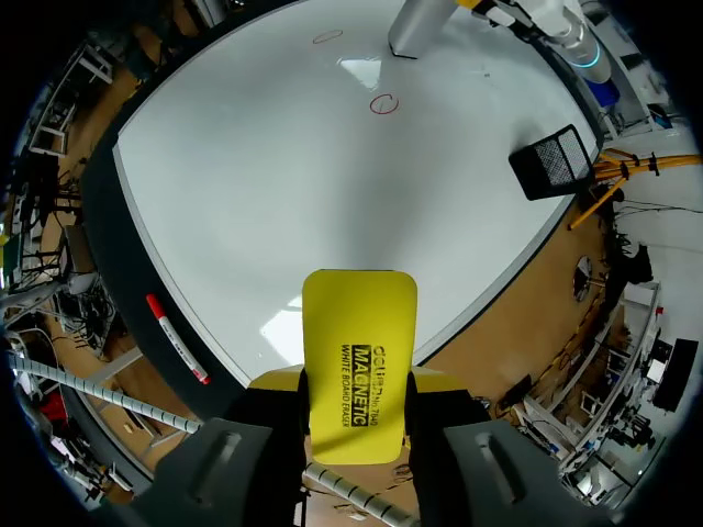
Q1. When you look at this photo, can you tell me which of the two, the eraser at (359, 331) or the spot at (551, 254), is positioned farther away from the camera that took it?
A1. spot at (551, 254)

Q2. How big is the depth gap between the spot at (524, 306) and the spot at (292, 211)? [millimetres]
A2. 961

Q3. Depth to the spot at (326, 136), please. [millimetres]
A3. 225

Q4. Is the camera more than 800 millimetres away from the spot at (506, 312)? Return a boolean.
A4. true

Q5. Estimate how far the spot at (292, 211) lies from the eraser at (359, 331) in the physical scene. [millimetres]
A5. 179

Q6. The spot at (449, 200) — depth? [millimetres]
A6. 244

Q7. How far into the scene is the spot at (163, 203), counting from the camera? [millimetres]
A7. 212

